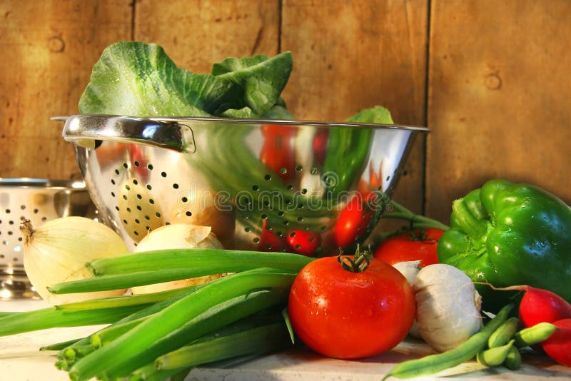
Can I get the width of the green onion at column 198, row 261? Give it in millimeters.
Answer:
17 mm
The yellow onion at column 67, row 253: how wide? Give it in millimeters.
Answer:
69 mm
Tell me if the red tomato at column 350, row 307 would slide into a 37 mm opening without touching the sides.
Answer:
no
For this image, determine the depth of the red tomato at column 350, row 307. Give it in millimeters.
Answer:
568 mm
